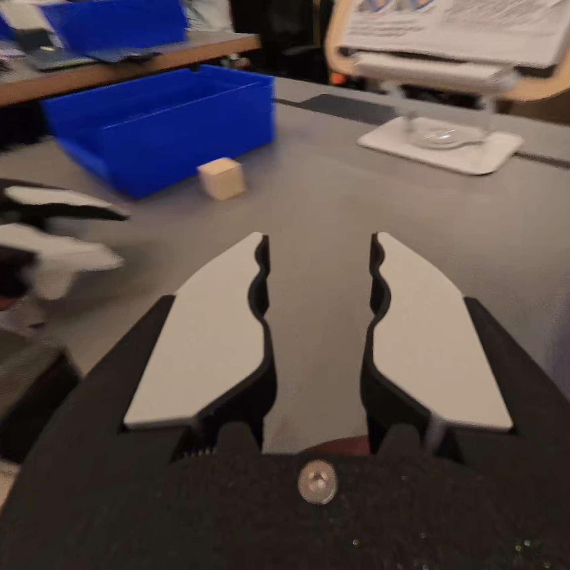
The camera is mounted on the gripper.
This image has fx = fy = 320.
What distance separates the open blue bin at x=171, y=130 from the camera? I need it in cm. about 43.9 cm
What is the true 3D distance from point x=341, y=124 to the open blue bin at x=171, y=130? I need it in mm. about 329 mm
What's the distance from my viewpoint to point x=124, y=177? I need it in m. about 0.437 m
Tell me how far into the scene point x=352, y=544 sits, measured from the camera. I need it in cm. about 4.5 cm
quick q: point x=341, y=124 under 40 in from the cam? yes
